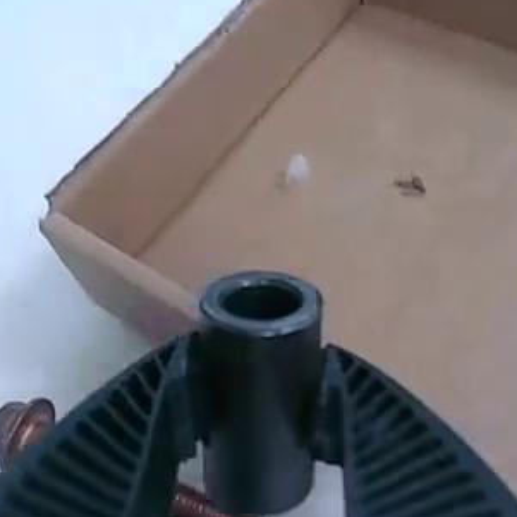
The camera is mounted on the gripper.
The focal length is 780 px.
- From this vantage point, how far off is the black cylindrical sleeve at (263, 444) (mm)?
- 123mm.
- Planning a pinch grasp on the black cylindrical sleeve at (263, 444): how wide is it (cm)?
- 1.9cm.
